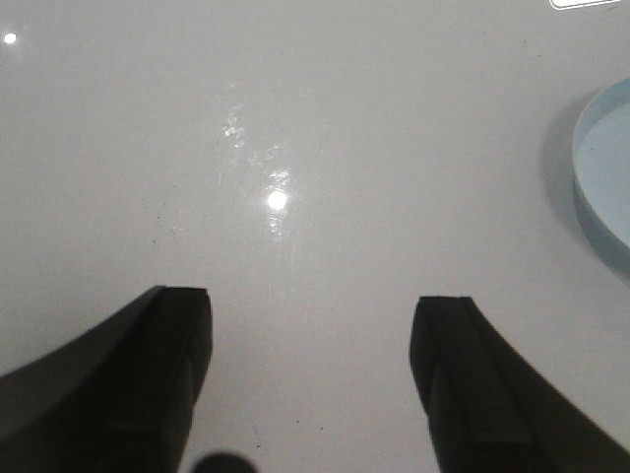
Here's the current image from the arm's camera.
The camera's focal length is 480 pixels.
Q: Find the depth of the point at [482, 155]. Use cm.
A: 38.1 centimetres
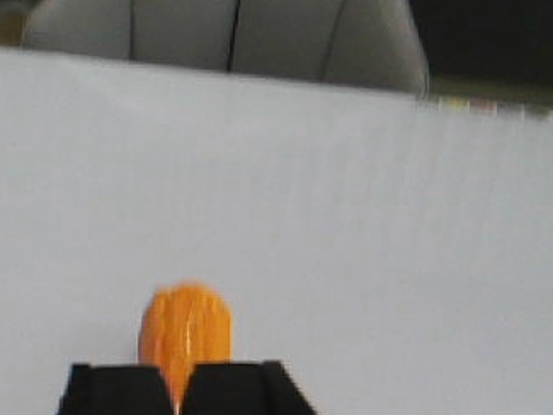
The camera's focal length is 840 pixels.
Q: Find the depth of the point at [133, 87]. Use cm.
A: 83.6 centimetres
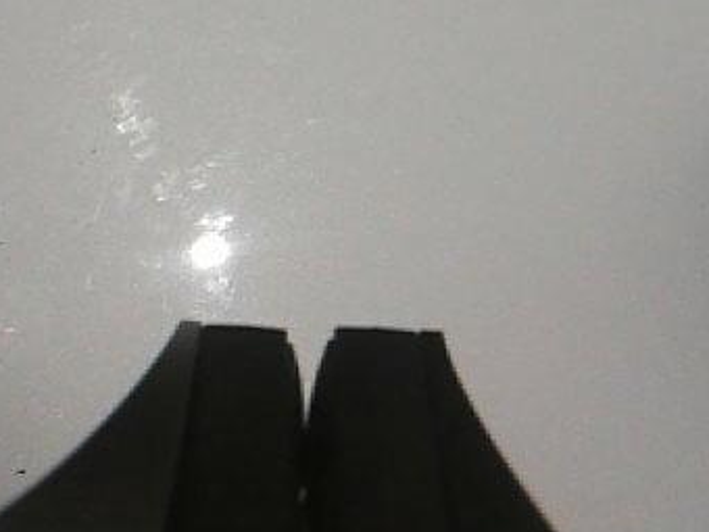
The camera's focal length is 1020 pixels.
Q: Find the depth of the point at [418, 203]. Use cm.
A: 39.9 centimetres
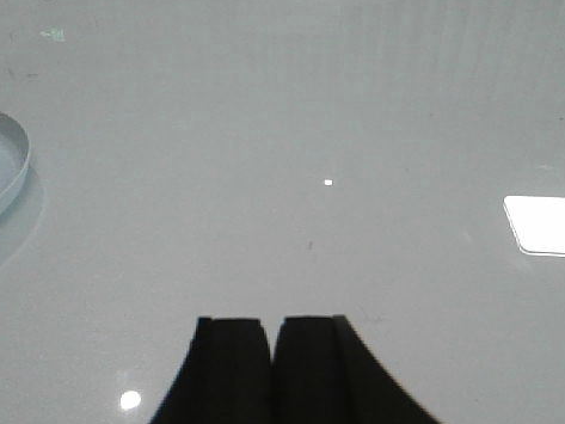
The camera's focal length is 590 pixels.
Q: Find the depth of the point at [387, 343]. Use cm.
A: 29.2 centimetres
